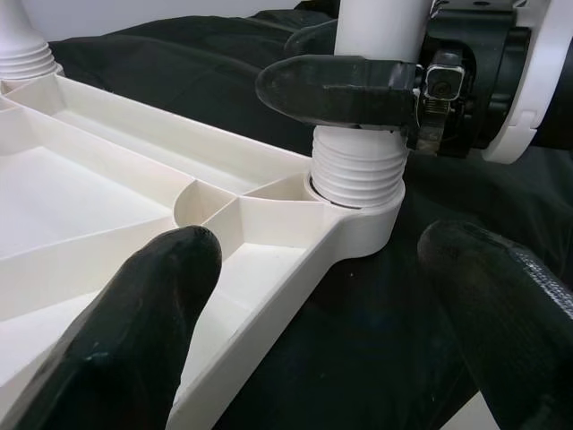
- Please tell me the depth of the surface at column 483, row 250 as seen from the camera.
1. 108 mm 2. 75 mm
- 2
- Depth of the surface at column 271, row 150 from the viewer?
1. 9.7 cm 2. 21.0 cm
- 2
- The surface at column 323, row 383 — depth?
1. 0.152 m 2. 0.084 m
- 1
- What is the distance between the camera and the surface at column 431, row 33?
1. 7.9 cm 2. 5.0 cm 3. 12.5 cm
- 3
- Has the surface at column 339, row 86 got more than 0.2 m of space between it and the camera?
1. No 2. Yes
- 1
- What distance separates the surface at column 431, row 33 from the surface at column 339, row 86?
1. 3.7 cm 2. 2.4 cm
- 1
